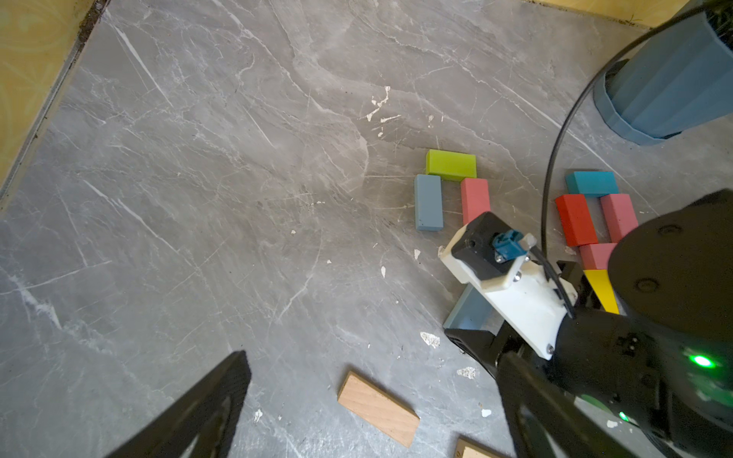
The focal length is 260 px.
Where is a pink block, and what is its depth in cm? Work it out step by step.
Pixel: (475, 197)
Edges: (461, 201), (489, 199)
Size in pixels = √((489 - 461)² + (201 - 199)²) = 28 px
Physical size ≈ 3.4 cm
Distance from the camera = focal length · physical size / size in pixels = 260 · 3.4 / 28 = 31.6 cm
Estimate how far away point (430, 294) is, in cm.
28.2
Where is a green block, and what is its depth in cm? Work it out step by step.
Pixel: (452, 165)
Edges: (426, 163), (476, 169)
Size in pixels = √((476 - 426)² + (169 - 163)²) = 50 px
Physical size ≈ 6.4 cm
Distance from the camera = focal length · physical size / size in pixels = 260 · 6.4 / 50 = 33.3 cm
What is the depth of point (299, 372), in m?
0.247
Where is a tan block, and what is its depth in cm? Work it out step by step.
Pixel: (378, 408)
Edges: (342, 383), (415, 431)
Size in pixels = √((415 - 342)² + (431 - 383)²) = 87 px
Physical size ≈ 7.9 cm
Distance from the camera = focal length · physical size / size in pixels = 260 · 7.9 / 87 = 23.6 cm
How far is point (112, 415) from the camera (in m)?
0.220
